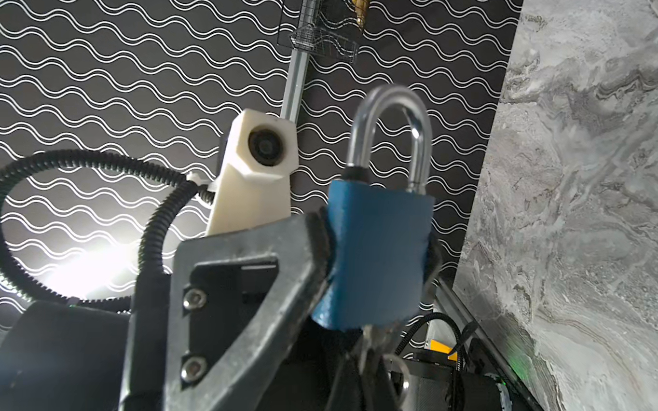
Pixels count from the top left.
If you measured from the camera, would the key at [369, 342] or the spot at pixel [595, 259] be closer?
key at [369, 342]
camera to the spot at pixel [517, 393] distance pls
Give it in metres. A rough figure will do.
0.38
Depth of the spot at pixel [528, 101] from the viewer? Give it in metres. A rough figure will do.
0.46
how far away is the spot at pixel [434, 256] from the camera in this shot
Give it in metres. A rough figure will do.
0.10
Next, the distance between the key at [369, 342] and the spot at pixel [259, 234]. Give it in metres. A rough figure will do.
0.04
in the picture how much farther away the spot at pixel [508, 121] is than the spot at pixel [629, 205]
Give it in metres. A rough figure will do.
0.25
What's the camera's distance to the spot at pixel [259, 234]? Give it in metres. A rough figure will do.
0.10
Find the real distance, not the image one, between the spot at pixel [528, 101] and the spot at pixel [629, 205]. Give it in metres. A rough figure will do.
0.25
